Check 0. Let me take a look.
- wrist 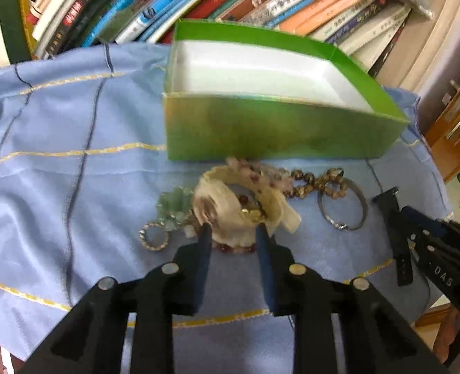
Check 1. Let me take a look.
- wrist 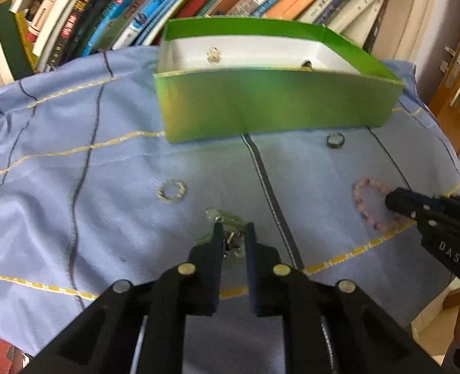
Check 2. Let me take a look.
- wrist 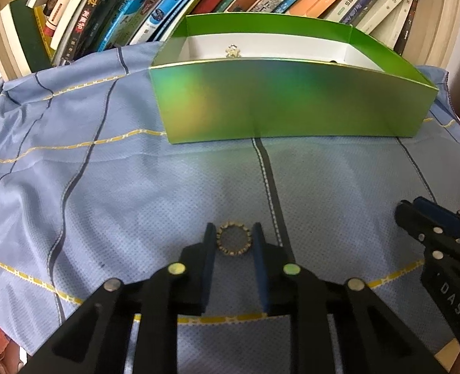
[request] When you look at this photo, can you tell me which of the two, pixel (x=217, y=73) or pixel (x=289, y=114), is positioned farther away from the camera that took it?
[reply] Pixel (x=289, y=114) is the more distant one.
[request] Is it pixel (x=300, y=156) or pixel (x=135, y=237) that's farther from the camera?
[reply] Pixel (x=300, y=156) is the farther one.
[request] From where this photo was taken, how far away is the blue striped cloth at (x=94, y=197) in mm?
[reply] The camera is 145 millimeters from the blue striped cloth at (x=94, y=197).
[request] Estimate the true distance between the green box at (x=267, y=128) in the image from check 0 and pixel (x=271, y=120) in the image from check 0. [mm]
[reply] I get 9 millimeters.
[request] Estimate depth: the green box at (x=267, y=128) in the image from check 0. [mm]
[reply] Maybe 167 millimeters.
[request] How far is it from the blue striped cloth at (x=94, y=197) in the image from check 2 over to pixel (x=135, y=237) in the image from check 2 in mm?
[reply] About 54 millimeters.
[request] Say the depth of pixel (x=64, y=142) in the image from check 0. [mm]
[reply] Estimated at 178 millimeters.
